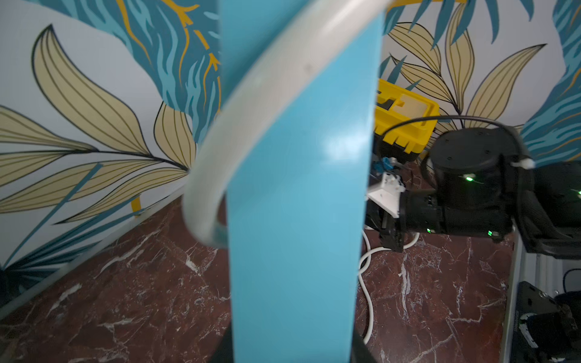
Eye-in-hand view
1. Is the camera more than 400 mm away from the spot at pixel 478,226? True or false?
False.
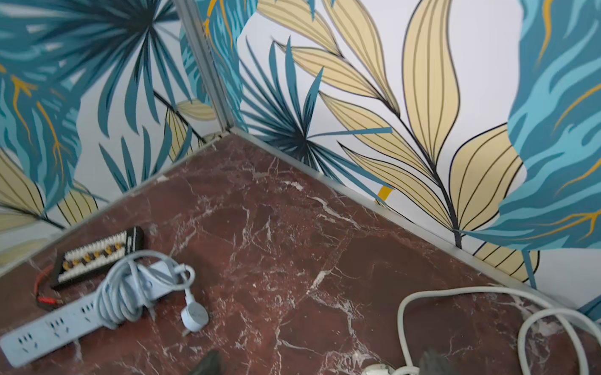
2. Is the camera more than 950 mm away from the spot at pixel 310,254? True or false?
False.
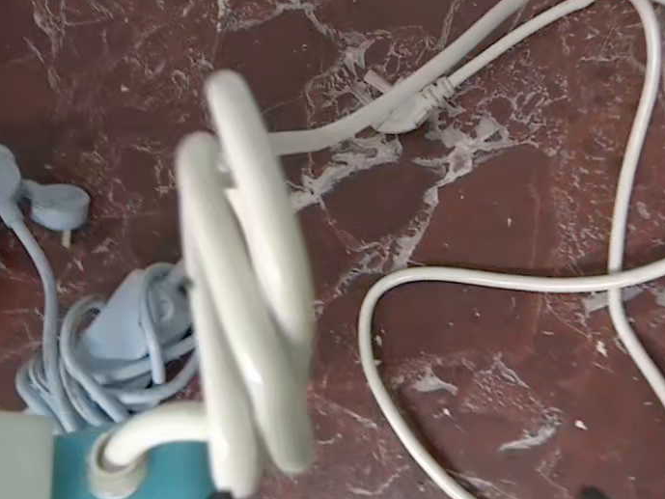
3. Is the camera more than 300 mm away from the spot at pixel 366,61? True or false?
True.
